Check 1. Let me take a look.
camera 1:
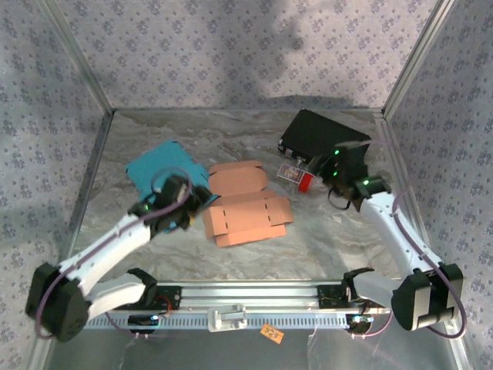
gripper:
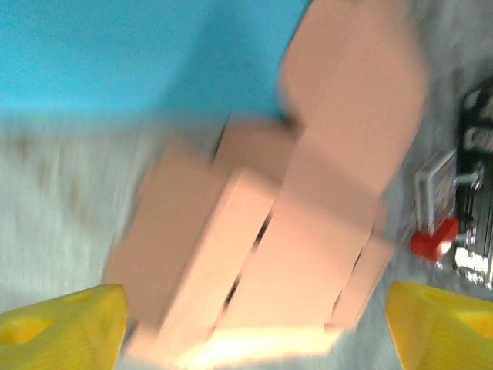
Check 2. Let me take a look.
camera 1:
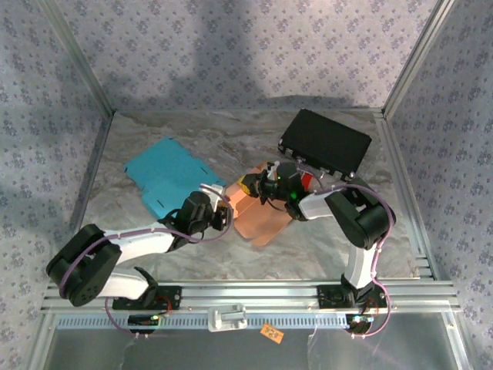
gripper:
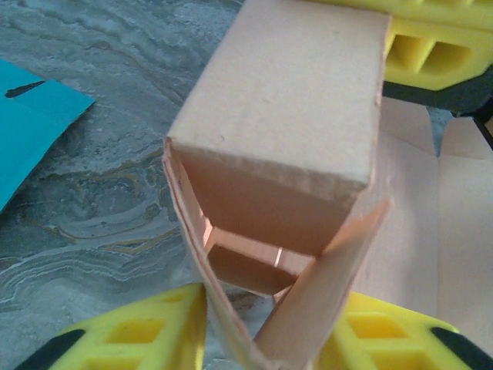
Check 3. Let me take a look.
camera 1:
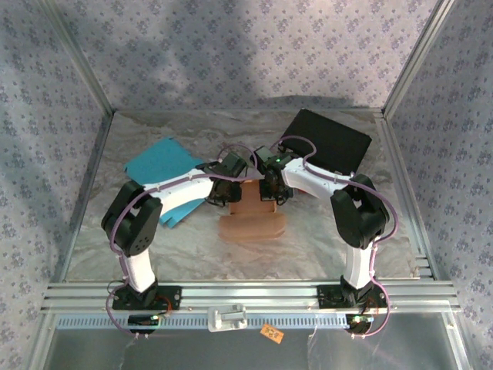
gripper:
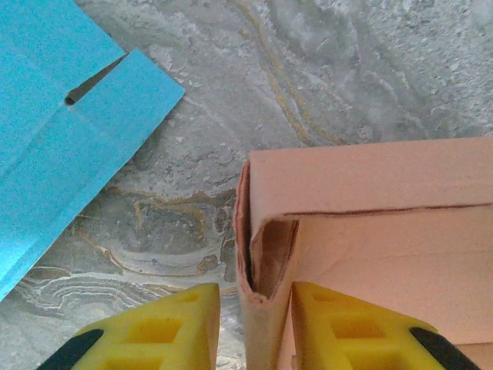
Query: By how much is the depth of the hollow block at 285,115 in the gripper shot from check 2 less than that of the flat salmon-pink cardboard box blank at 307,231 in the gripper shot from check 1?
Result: 16.5 cm
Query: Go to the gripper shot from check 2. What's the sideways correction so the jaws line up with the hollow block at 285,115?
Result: right by 0.6 cm
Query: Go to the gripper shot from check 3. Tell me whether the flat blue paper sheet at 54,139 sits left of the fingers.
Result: yes
